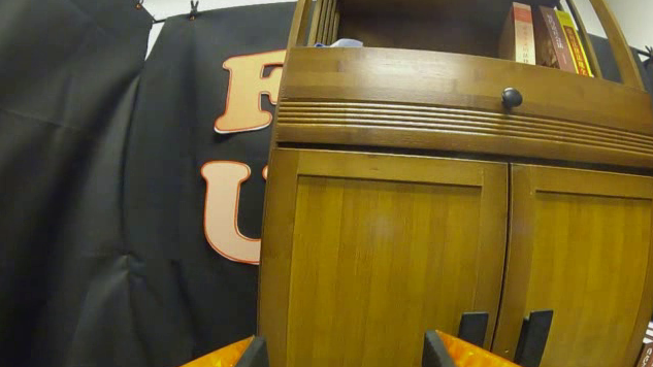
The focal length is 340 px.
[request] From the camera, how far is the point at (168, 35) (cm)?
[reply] 108.2 cm
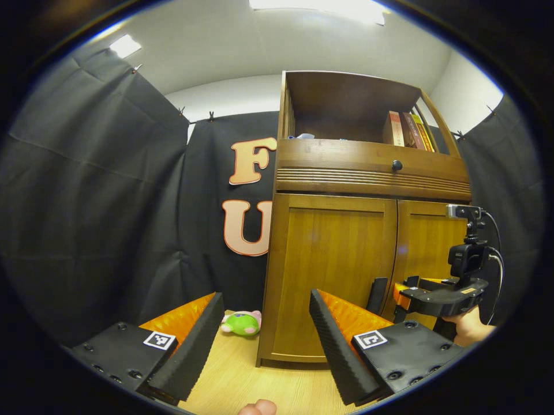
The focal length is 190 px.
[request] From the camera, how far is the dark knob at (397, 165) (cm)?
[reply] 36.5 cm
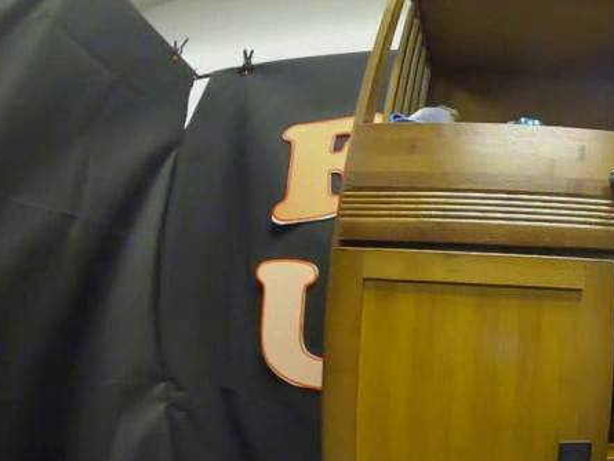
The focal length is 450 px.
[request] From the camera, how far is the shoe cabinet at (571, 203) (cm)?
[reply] 38.5 cm
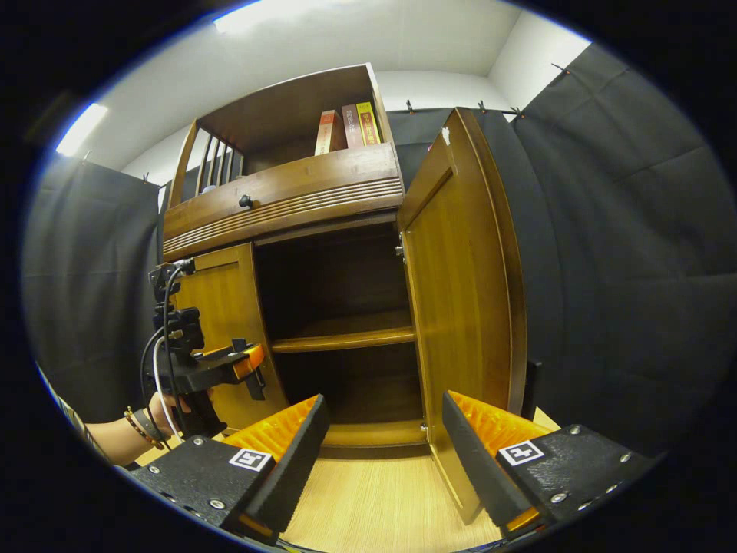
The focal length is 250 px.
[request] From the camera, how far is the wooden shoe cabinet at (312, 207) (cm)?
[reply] 41.5 cm
